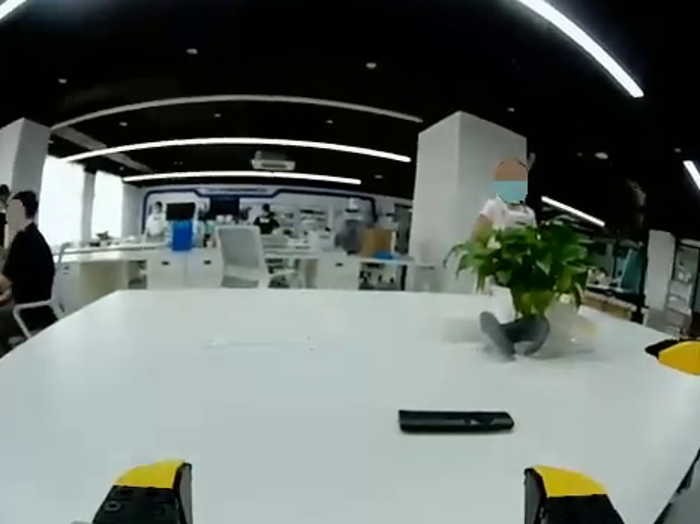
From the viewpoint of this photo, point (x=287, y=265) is 3.16 m away.
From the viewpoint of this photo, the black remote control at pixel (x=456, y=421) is 0.33 m away.
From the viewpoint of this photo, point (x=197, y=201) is 4.99 m away.
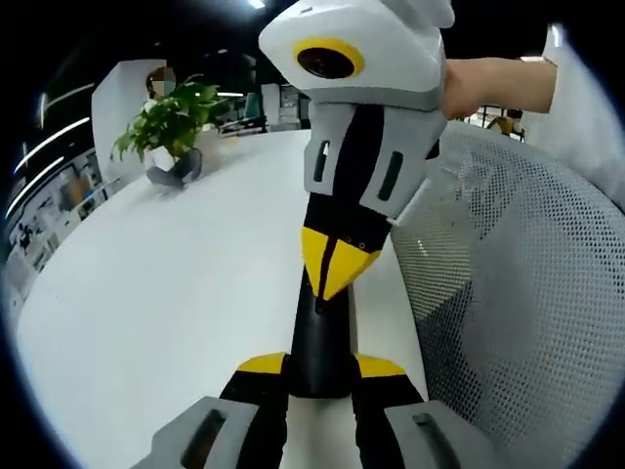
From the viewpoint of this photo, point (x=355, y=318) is 0.15 m away.
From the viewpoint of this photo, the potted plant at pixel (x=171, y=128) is 0.37 m away.
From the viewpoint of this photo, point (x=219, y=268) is 0.20 m away.
